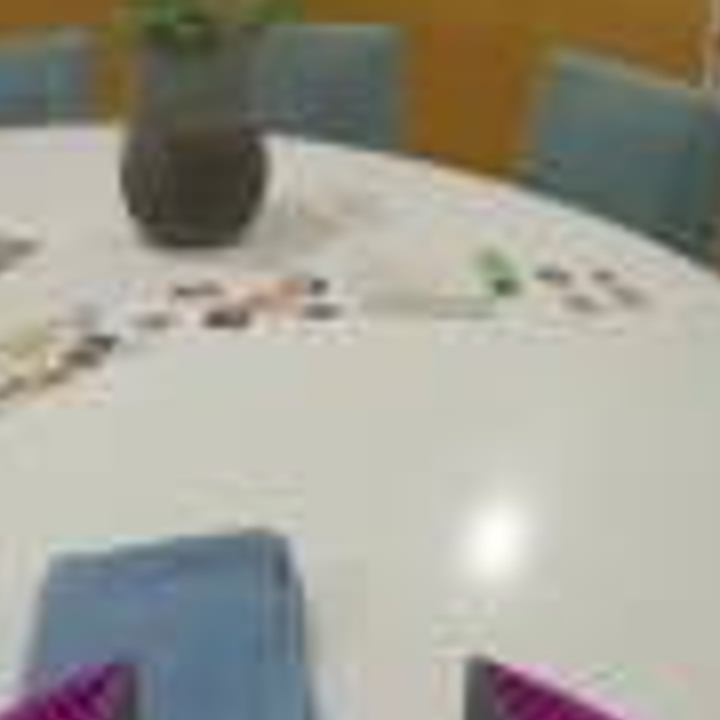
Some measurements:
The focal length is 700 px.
From the viewpoint of this photo, the surface at x=428, y=652 is 41.8 centimeters away.
The z-distance from the camera to the surface at x=428, y=140 is 287.0 centimeters.
The surface at x=252, y=580 is at a depth of 41.3 centimeters.
